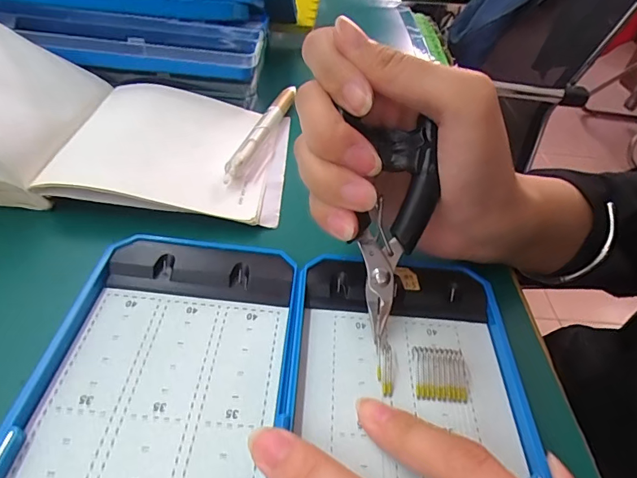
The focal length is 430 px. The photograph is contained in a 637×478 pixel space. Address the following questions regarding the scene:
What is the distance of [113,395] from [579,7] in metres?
1.059

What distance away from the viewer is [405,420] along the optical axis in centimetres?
14.7

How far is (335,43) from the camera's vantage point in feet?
0.559

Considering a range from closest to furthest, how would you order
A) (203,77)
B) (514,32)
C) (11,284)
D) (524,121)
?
(11,284), (203,77), (524,121), (514,32)

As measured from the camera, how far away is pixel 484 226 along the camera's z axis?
0.599 ft

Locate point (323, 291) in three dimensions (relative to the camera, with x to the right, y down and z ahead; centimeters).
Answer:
(0.2, 2.4, 19.7)

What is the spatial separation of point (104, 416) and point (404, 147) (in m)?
0.151

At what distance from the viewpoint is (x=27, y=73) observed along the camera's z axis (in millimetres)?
264

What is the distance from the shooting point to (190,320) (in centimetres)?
18.2

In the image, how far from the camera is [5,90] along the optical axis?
0.242 metres

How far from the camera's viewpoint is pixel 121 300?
0.186 m

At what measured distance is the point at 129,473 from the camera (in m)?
0.137

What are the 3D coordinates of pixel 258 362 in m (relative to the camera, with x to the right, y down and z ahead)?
(-0.024, 0.049, 0.171)

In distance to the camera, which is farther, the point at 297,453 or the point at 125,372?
the point at 125,372

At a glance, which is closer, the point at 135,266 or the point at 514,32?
the point at 135,266

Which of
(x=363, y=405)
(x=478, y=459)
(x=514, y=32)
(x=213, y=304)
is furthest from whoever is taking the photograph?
(x=514, y=32)

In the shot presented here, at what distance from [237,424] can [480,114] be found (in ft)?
0.459

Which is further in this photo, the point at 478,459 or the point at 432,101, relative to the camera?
the point at 432,101

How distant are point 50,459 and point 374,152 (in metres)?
0.151

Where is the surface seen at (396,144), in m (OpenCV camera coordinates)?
(0.032, -0.039, 0.180)

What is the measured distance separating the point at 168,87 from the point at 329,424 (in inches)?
10.19

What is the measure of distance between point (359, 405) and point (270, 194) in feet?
0.448

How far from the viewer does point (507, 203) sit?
179 mm
